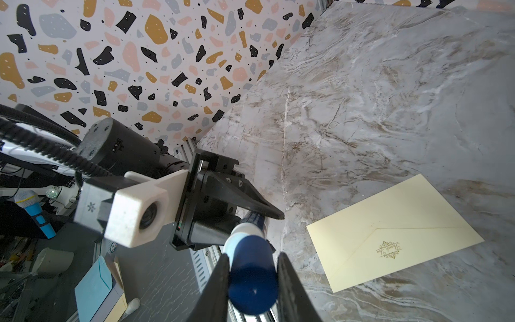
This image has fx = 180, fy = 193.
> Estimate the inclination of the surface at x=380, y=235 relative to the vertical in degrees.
88
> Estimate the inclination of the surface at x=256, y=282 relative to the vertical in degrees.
52
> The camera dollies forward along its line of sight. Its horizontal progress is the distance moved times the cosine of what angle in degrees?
50
